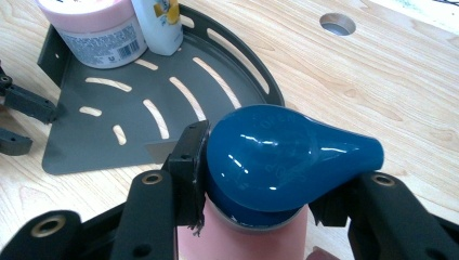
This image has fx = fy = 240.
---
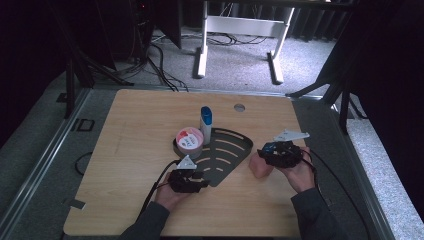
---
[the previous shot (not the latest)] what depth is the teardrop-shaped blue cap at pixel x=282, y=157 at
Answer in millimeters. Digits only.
69
